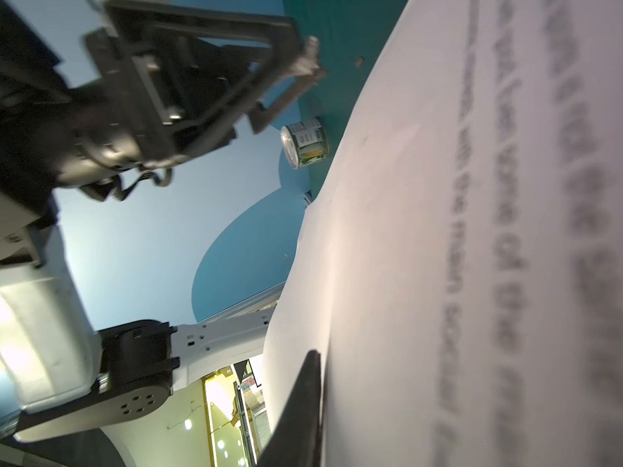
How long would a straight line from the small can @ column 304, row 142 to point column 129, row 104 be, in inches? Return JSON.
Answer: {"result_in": 13.3}
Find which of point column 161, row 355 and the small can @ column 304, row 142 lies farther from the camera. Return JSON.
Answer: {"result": "small can @ column 304, row 142"}
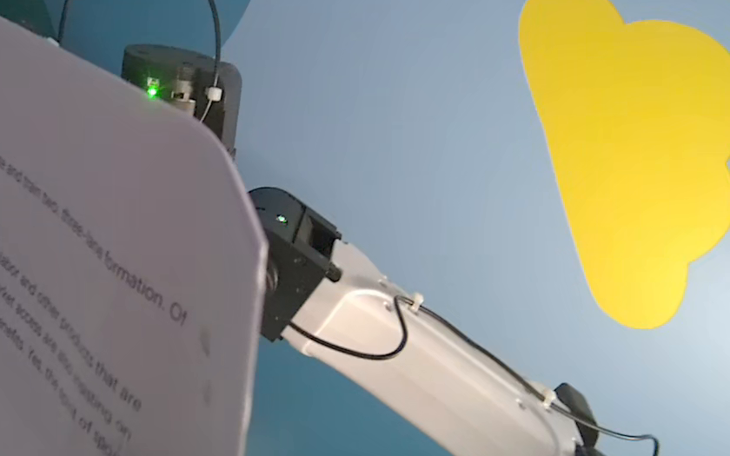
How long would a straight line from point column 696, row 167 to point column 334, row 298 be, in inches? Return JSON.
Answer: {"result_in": 19.1}
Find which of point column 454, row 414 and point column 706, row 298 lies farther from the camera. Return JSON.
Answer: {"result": "point column 706, row 298"}
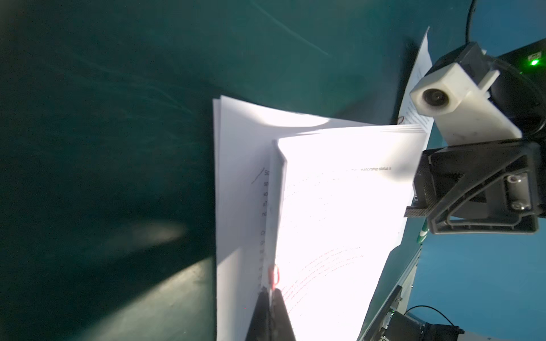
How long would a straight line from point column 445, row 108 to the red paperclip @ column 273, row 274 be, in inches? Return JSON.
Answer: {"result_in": 7.5}
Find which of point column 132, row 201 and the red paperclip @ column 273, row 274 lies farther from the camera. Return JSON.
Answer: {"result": "red paperclip @ column 273, row 274"}
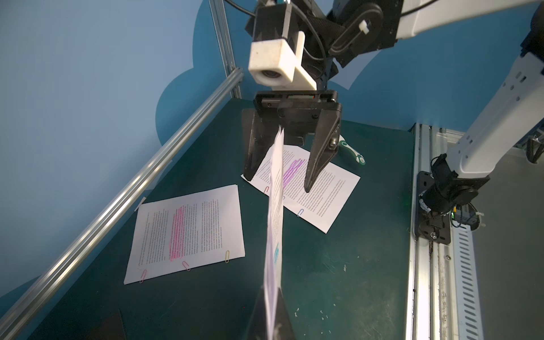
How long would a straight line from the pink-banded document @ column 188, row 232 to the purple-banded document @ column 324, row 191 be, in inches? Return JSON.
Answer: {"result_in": 15.3}
